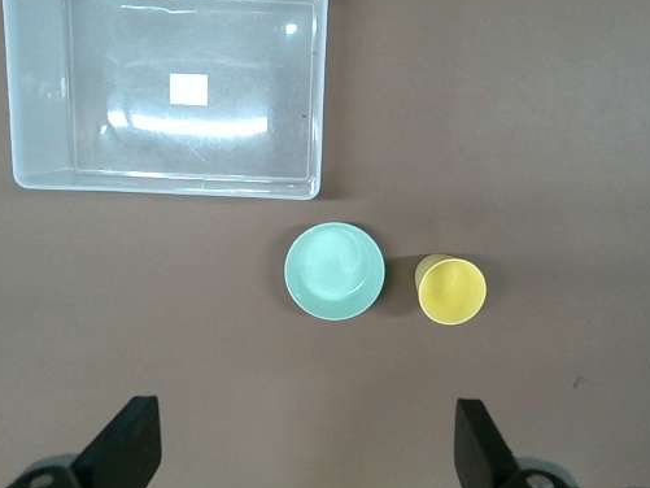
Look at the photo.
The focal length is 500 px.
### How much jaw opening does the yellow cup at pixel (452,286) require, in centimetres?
Approximately 7.7 centimetres.

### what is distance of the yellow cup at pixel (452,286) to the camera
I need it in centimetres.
Approximately 59.6 centimetres.

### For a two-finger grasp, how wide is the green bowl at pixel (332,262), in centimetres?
Approximately 12.3 centimetres.

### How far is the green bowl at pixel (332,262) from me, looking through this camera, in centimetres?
Approximately 64.1 centimetres.

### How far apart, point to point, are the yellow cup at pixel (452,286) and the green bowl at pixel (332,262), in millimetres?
Approximately 151 millimetres.

